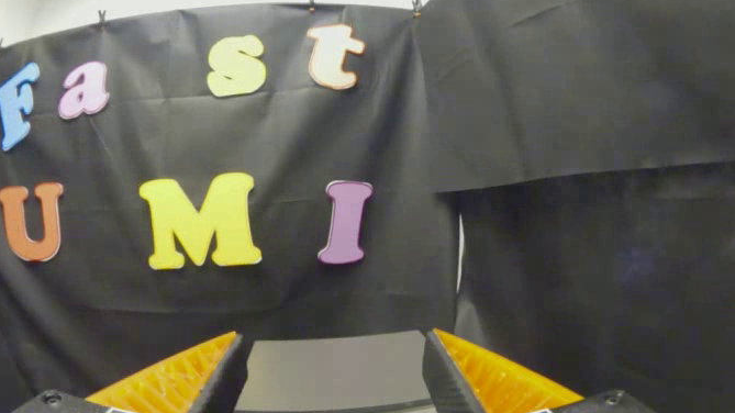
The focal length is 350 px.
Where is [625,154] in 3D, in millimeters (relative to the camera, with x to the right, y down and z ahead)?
(443, -97, 476)

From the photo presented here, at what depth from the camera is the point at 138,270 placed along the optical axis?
0.922m

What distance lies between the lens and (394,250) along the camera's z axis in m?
1.118

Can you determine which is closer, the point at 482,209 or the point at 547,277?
the point at 547,277

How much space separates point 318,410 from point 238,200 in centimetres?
73.5

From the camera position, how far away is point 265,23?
1.057 m

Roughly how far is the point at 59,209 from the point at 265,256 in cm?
75.5

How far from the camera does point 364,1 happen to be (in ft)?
3.834

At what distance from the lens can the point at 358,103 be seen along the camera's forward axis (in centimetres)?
112.5

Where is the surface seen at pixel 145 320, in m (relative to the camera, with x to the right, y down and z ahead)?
(-0.707, 0.430, 0.922)

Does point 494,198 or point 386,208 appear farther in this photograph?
point 386,208

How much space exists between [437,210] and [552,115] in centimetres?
55.4

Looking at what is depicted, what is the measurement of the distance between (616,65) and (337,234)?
909 millimetres

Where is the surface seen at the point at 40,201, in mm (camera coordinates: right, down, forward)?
(-1127, -10, 823)

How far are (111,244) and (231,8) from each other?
1.034 metres

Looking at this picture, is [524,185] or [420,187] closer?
[524,185]

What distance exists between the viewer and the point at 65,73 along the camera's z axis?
0.844 m

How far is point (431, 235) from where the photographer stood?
1111 mm

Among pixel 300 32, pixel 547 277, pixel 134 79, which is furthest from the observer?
pixel 300 32

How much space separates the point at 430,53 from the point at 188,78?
817 mm

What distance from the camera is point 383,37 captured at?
1.159 m

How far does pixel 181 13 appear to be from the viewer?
969 millimetres

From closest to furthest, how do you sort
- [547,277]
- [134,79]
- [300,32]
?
[547,277] → [134,79] → [300,32]
